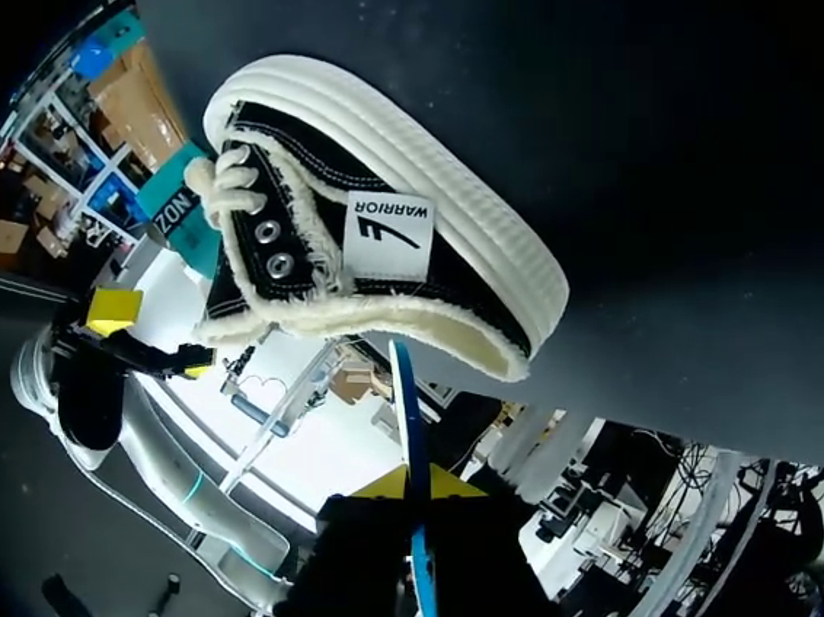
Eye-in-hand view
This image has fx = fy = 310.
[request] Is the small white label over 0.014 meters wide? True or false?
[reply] True
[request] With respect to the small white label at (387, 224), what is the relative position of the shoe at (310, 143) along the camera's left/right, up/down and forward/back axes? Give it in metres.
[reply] Left: 0.035 meters; up: 0.042 meters; back: 0.005 meters
